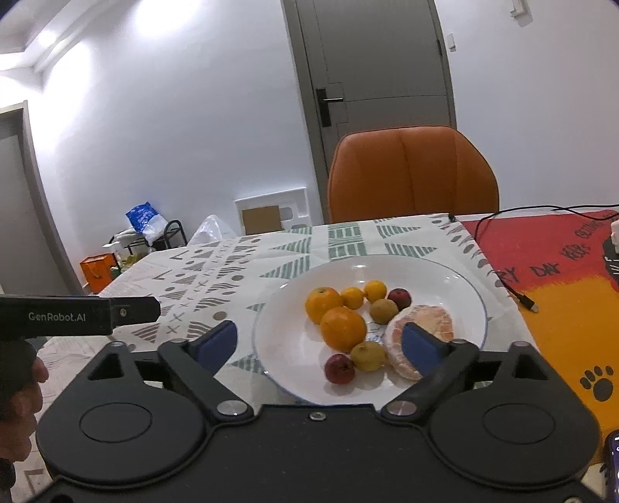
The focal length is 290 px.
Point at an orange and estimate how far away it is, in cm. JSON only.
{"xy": [342, 325], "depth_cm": 23.9}
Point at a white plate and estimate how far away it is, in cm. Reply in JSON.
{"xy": [291, 350], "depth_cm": 25.4}
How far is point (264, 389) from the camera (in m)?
0.228
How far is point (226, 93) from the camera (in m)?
1.489
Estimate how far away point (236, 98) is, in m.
1.502
